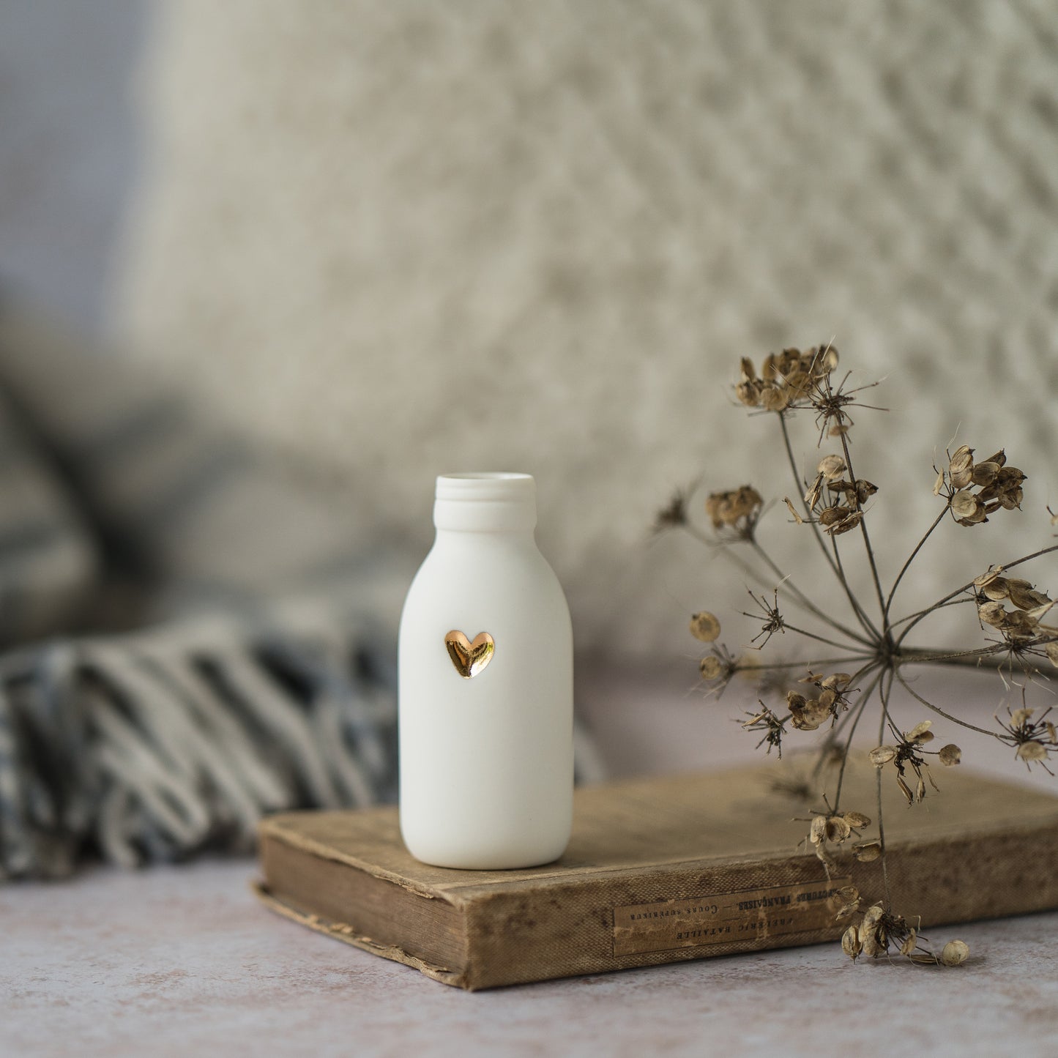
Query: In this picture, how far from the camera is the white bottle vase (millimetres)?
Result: 575
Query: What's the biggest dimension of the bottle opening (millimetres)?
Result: 27
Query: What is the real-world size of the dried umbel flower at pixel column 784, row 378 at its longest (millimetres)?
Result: 30
